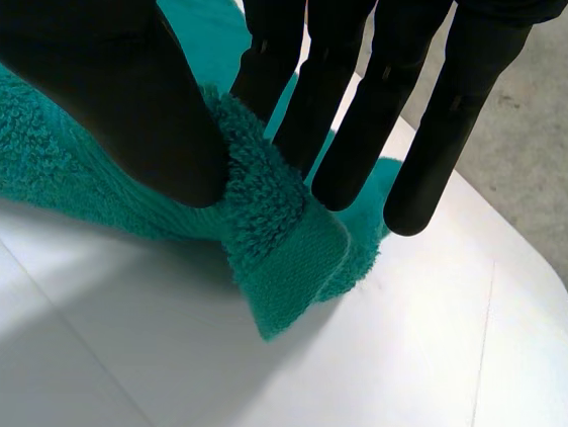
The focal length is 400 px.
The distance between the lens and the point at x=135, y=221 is 7in.
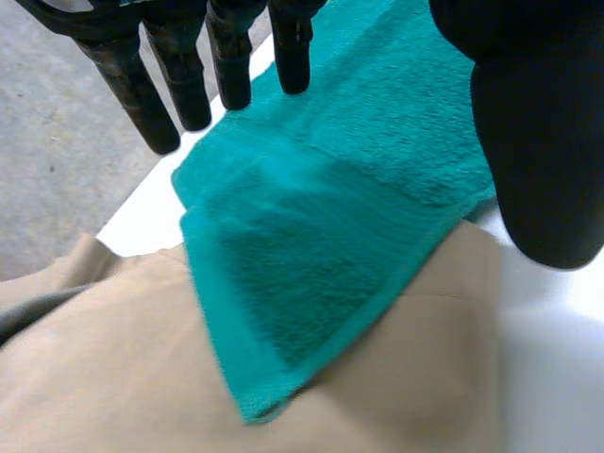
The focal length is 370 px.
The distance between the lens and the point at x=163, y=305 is 6in.
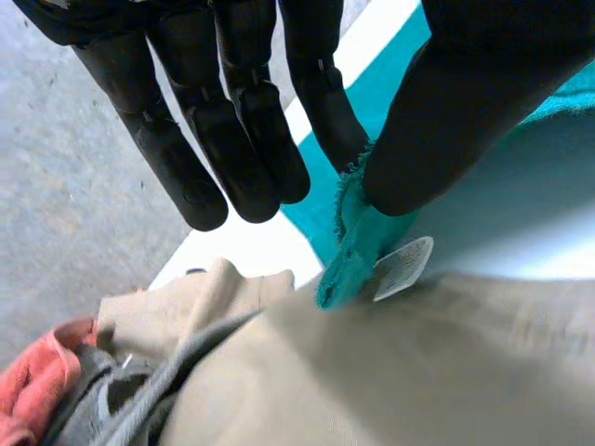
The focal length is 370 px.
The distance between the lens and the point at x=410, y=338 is 6in.
